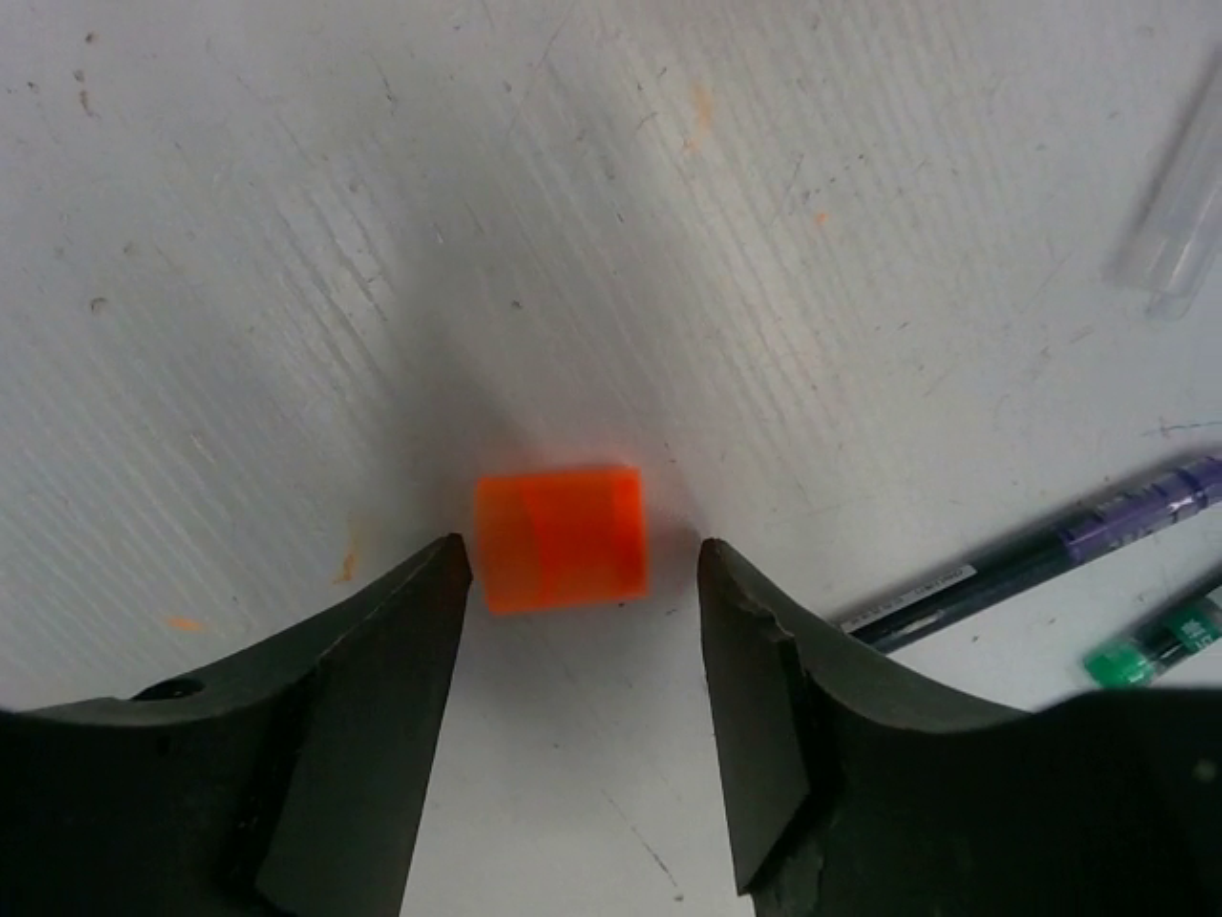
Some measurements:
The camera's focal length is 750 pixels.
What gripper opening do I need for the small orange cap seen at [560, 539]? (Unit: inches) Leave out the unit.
1.3
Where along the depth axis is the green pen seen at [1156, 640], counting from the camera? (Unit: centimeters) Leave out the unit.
16.4
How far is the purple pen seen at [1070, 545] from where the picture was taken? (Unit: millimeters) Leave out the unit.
151
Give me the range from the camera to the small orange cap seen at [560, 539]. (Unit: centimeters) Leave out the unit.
13.9
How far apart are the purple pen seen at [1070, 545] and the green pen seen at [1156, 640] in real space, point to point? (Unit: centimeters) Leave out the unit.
3.8
